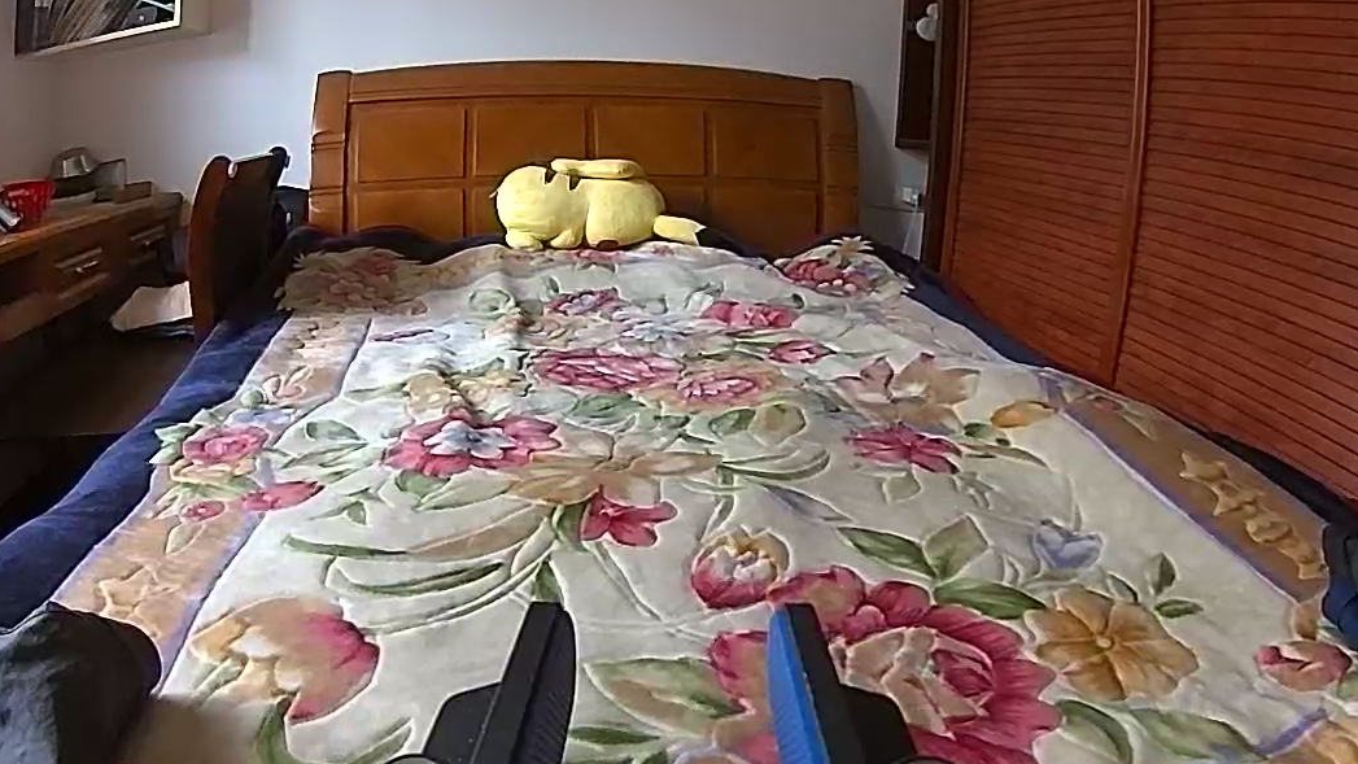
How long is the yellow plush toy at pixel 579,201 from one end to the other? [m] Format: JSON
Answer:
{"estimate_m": 0.38}
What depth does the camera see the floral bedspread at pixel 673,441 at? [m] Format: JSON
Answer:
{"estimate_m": 0.95}
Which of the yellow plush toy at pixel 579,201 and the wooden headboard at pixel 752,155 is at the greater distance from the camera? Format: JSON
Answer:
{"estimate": "wooden headboard"}
